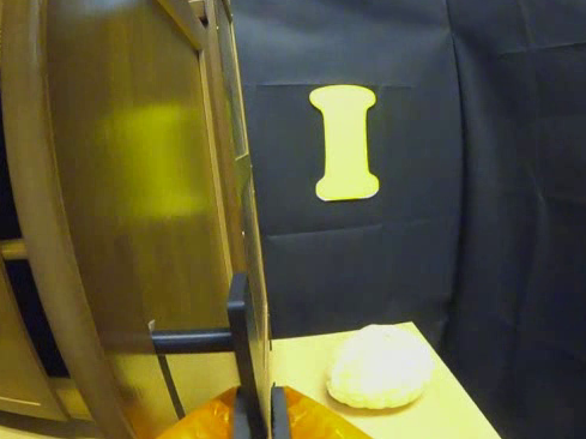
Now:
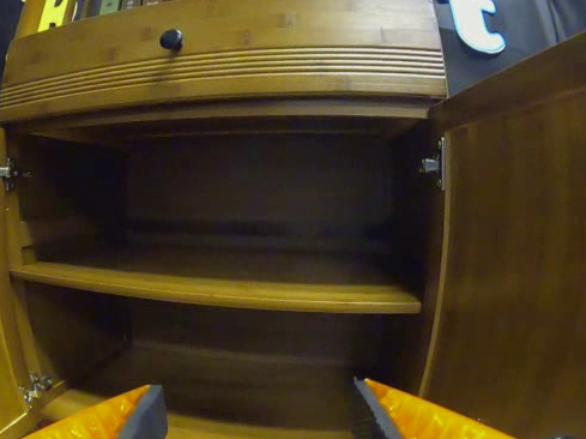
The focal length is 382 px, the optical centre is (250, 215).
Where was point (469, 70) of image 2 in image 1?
[335, 2]
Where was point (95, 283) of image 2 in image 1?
out of view
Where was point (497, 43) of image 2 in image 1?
out of view
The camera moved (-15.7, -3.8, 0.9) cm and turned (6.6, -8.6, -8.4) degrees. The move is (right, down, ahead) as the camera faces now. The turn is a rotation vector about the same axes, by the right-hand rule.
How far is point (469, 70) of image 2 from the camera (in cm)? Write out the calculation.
Match in image 1: (335, 2)
Lens distortion: too large to triangulate
Depth by eye: about 84.4 cm
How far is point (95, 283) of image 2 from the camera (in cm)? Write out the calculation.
Match in image 1: out of view, so can't triangulate
Depth by eye: about 43.7 cm
